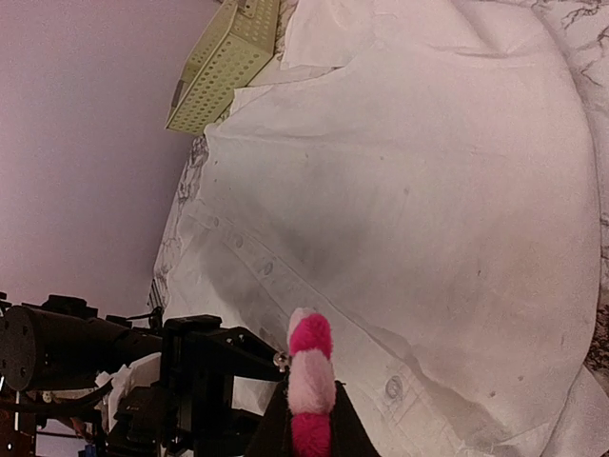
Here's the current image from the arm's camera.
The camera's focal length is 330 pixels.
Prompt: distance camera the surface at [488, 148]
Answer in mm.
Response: It's 159 mm away.

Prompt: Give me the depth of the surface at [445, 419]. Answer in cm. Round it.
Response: 12 cm or so.

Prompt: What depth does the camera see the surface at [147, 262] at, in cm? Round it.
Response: Depth: 76 cm.

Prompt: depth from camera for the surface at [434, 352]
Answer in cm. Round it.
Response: It's about 14 cm away.

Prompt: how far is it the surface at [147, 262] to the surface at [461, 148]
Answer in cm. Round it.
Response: Looks like 79 cm.

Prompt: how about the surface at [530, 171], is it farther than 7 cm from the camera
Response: Yep.

